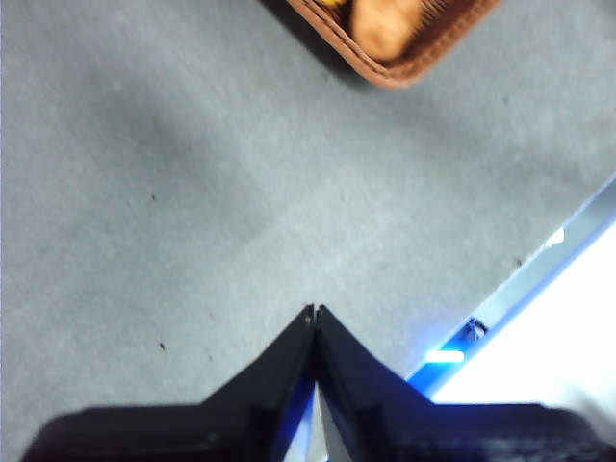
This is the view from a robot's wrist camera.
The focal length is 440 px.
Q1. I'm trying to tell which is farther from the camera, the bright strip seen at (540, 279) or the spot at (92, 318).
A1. the bright strip seen at (540, 279)

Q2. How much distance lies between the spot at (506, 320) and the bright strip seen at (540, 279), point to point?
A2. approximately 54 millimeters

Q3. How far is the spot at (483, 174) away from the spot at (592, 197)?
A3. approximately 114 millimeters

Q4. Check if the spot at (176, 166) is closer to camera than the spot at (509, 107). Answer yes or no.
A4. yes

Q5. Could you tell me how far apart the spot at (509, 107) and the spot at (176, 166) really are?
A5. approximately 326 millimeters

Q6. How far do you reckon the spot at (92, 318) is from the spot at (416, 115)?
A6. approximately 335 millimeters

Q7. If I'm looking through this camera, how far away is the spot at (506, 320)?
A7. approximately 398 millimeters

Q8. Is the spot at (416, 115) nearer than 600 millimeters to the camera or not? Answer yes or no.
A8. yes

